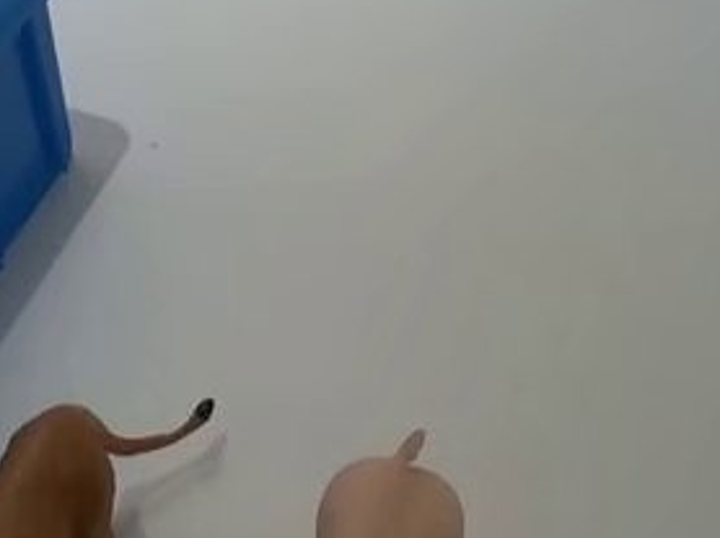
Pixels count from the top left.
I'd like the distance from the camera to the surface at [257, 456]. (in cm) 25.6
From the camera's point of view, is the surface at [293, 161] or the surface at [24, 311] farther away? surface at [293, 161]
Now find how far the surface at [586, 472] is from the surface at [617, 487]. (in cm) 0.9
